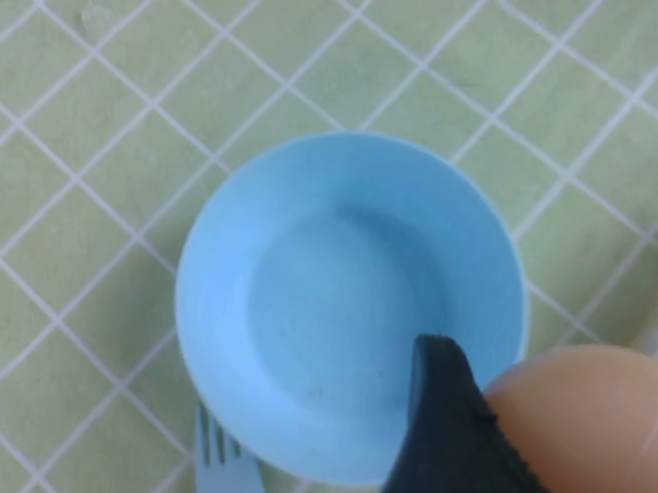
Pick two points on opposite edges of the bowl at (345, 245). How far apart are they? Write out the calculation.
True size ≈ 12.5 cm
Edges: (213, 413), (469, 182)
Size in the image = √((469 - 213)² + (413 - 182)²) = 345 px
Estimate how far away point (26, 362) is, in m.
0.27
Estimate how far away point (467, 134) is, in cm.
28.0
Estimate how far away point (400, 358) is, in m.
0.26
